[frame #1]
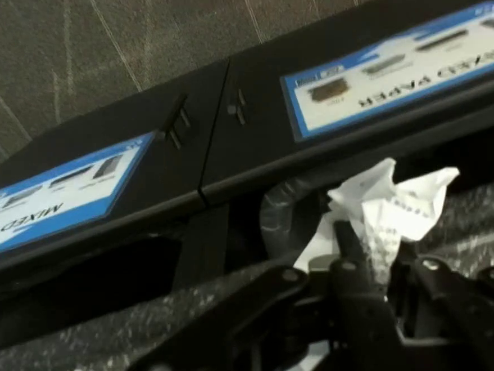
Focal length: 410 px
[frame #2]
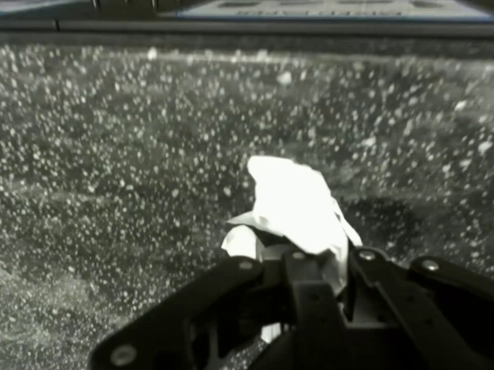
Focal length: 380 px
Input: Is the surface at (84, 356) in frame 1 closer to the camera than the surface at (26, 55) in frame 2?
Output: No.
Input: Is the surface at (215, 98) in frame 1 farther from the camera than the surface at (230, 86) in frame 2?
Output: Yes.
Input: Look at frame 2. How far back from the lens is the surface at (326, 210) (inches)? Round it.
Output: Roughly 6 inches.
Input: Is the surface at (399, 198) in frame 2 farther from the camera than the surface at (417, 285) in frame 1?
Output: Yes.
